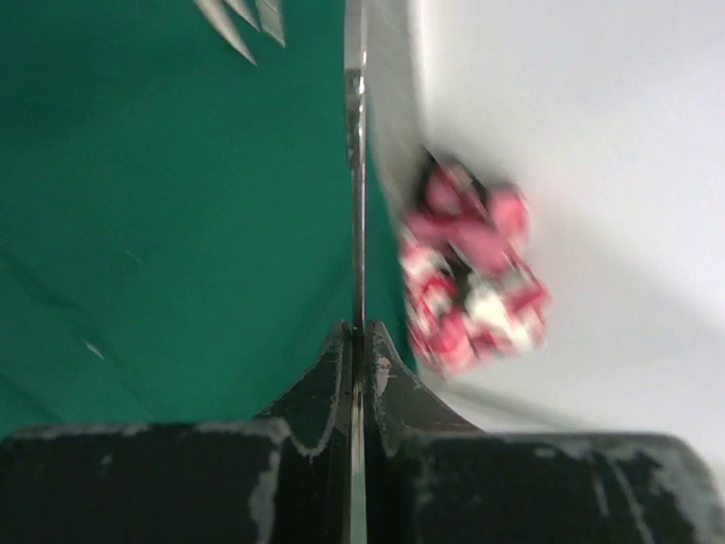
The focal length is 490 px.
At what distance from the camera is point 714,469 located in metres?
0.823

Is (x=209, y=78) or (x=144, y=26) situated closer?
(x=144, y=26)

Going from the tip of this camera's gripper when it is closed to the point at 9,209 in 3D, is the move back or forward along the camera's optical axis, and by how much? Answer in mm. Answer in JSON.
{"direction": "forward", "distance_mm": 37}

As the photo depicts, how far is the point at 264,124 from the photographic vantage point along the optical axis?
12.09 inches

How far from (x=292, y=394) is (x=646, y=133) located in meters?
0.518

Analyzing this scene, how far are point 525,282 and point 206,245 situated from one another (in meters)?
0.447

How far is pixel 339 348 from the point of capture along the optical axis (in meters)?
0.118

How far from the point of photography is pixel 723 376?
67.3cm

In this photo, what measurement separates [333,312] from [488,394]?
61.2cm

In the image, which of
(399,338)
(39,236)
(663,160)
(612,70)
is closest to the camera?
(39,236)

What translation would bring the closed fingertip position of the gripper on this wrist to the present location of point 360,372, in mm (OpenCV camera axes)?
(1, 2, -45)

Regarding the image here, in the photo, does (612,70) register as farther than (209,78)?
Yes

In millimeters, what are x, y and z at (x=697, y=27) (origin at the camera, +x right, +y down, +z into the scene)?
(281, -205, 405)

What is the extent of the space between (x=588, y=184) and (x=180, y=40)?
464 mm

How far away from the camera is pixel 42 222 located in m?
0.198

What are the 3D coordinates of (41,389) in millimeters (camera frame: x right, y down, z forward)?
(-140, 51, 212)

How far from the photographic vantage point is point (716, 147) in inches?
18.35

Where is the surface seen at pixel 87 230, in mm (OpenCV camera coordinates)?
(-122, -18, 216)

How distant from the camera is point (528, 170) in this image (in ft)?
1.867

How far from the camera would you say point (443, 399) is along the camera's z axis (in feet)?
3.192

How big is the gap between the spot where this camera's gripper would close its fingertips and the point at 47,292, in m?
0.144

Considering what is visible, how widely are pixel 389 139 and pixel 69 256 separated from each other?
0.333 metres

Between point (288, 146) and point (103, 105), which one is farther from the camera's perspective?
point (288, 146)

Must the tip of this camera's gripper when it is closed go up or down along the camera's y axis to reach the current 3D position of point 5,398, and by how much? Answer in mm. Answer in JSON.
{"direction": "down", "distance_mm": 33}

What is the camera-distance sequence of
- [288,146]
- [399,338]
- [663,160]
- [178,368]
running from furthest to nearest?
[399,338] > [663,160] > [288,146] > [178,368]

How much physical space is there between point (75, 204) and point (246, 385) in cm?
18.3

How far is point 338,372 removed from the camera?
101 mm
